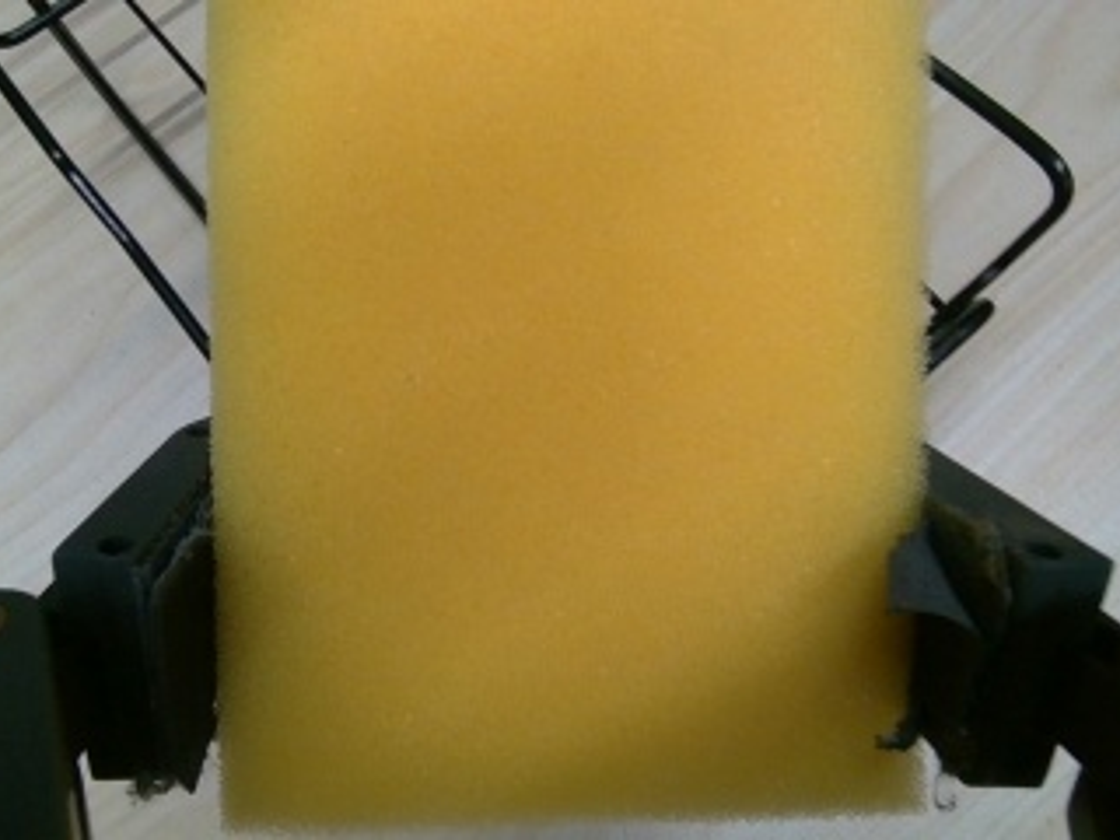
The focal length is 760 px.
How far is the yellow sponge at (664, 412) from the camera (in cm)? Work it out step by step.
True size ≈ 7.0 cm
Edge pixels: (216, 415), (923, 411)
Size in pixels = √((923 − 216)² + (415 − 411)²) = 707 px
Distance = focal length × true size / size in pixels = 760 × 7.0 / 707 = 7.5 cm
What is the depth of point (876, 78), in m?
0.071
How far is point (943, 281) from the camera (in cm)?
19.3
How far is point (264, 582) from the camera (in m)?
0.074
